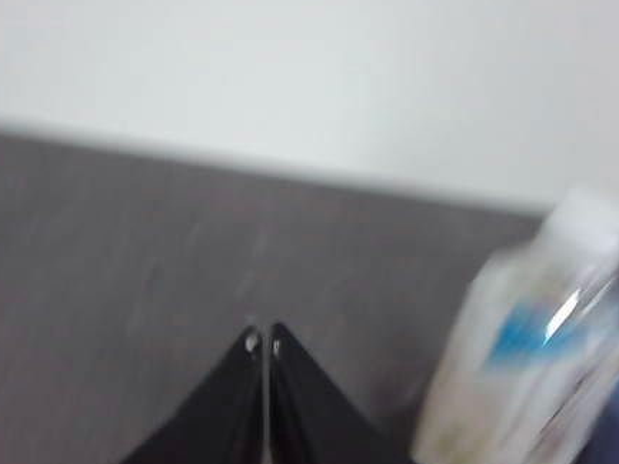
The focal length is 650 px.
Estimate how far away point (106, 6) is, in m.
0.70
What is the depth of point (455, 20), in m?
0.73
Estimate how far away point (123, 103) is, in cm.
75.0
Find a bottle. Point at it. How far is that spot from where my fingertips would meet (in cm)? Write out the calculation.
Where the fingertips would meet: pixel (272, 345), depth ≈ 12.3 cm
Bottle: pixel (552, 320), depth ≈ 23.8 cm
Ahead = object depth - fingertip depth = 23.8 - 12.3 = 11.5 cm
Right of the fingertips ≈ 10.3 cm
Down from the fingertips ≈ 1.8 cm
Total distance = sqrt(ahead^2 + right^2 + down^2) = sqrt(11.5^2 + 10.3^2 + 1.8^2) = 15.5 cm
